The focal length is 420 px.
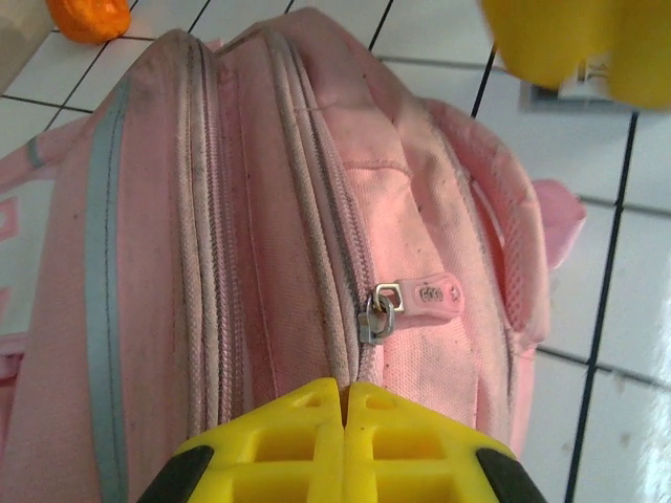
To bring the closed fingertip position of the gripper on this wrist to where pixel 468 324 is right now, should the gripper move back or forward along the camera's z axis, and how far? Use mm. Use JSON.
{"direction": "forward", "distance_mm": 35}

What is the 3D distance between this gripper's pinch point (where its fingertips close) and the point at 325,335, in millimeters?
16

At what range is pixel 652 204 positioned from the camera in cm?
24.5

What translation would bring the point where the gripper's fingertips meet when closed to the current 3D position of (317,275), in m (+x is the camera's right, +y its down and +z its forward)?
(-0.006, -0.029, 0.013)

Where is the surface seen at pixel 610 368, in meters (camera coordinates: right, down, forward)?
(0.147, 0.061, 0.217)

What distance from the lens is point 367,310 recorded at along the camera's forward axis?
0.103 m

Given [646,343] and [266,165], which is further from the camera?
[646,343]

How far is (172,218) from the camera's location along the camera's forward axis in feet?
0.420

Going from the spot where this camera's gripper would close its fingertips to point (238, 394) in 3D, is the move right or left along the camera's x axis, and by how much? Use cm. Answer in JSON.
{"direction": "left", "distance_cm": 2.5}

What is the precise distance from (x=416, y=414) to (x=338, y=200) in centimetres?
6.2

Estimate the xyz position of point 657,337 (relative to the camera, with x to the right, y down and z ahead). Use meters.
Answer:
(0.172, 0.045, 0.218)

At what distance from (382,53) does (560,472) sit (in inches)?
12.54

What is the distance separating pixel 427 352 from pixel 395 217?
1.85 inches

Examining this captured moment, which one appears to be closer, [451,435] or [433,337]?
[451,435]

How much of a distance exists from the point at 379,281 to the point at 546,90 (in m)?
0.256

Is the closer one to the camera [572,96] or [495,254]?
[495,254]

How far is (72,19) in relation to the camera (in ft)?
1.325

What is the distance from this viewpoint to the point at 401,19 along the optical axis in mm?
357

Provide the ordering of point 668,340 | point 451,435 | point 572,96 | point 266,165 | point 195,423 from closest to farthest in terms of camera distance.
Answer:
point 451,435 < point 195,423 < point 266,165 < point 668,340 < point 572,96

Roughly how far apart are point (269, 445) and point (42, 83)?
0.532 meters

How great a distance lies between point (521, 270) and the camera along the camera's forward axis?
6.93 inches

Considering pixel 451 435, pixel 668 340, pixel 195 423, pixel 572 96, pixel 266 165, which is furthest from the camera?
pixel 572 96

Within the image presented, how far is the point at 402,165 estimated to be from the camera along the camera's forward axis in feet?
0.506

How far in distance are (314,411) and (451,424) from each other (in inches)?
0.97

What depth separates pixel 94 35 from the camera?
16.68 inches

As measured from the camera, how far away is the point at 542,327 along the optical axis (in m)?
0.175

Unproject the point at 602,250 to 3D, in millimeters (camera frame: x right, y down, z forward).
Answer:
(158, -2, 242)
